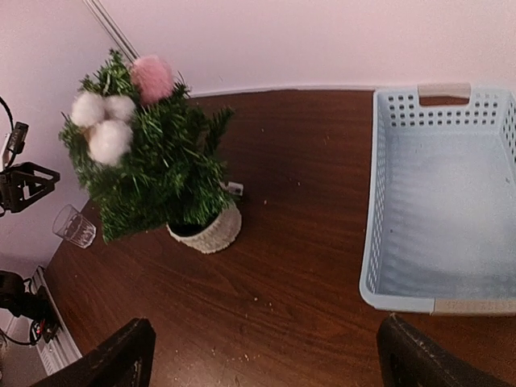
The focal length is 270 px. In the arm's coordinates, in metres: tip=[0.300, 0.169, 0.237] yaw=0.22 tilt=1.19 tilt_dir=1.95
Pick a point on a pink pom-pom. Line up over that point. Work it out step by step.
Pink pom-pom: pixel (151, 72)
Where the gripper would land: (344, 370)
Error right in the picture ≈ -0.108 m
Error up in the picture ≈ 0.247 m
Picture right, in the arm's axes = (cos(yaw), sin(yaw)) = (cos(0.22), sin(0.22)) = (0.976, 0.218)
Picture up, in the arm's axes = (-sin(yaw), cos(yaw)) = (-0.218, 0.976)
Move = error right × picture right + error up × picture up = -0.108 × (0.976, 0.218) + 0.247 × (-0.218, 0.976) = (-0.159, 0.218) m
Goal = tip + move = (0.300, 0.169) + (-0.159, 0.218) = (0.141, 0.387) m
Length of the move = √((-0.159)² + 0.218²) = 0.270 m
Lined up to begin with (within 0.02 m)? 0.270 ≥ 0.02, so no
